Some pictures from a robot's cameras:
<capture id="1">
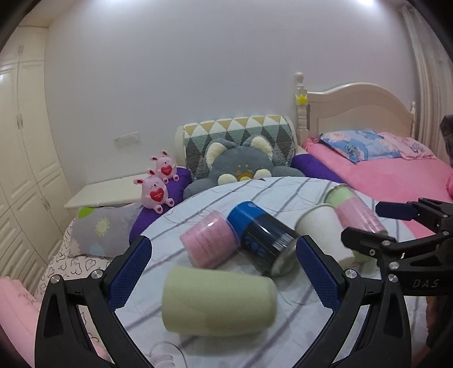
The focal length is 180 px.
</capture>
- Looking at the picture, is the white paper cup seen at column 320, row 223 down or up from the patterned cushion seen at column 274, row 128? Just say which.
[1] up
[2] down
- [2] down
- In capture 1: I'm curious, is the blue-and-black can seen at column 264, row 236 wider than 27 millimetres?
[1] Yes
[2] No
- [1] Yes
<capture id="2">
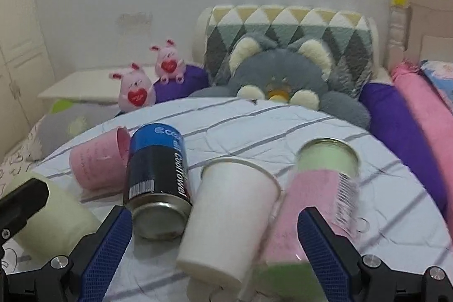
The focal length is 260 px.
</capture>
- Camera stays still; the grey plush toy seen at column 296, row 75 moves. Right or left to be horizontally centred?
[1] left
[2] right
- [1] left
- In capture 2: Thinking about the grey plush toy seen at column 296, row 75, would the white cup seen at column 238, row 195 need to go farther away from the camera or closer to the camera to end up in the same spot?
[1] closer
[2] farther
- [2] farther
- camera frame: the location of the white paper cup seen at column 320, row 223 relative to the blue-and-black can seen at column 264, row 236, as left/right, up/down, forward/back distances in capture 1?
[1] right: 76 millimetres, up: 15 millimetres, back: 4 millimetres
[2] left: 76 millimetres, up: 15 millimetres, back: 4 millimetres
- [1] right: 76 millimetres, up: 15 millimetres, back: 4 millimetres
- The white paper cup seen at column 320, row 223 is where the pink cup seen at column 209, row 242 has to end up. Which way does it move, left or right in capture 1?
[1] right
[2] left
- [1] right
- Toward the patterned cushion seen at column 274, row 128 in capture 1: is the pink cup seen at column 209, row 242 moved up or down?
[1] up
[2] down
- [1] up
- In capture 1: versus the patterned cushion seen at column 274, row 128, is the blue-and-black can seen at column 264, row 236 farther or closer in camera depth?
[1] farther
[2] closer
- [2] closer
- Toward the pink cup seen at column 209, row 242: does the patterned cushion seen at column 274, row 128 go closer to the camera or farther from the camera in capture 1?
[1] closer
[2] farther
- [1] closer
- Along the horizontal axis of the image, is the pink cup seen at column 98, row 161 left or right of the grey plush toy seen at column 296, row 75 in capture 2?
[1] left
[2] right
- [1] left
